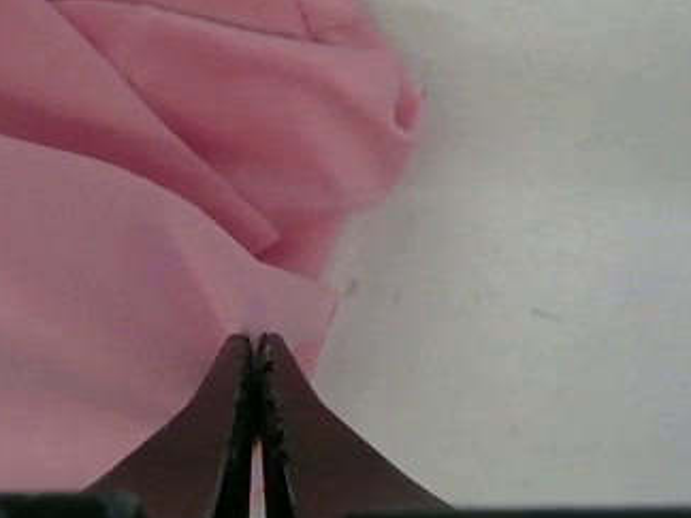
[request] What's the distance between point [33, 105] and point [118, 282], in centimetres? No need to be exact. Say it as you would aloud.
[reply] Eleven centimetres
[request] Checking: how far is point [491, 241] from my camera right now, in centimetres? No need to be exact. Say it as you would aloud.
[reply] Twenty-seven centimetres
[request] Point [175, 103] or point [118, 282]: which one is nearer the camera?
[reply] Point [118, 282]
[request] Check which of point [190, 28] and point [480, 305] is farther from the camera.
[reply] Point [480, 305]
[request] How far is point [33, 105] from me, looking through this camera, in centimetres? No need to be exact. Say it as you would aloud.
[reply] Twenty-four centimetres
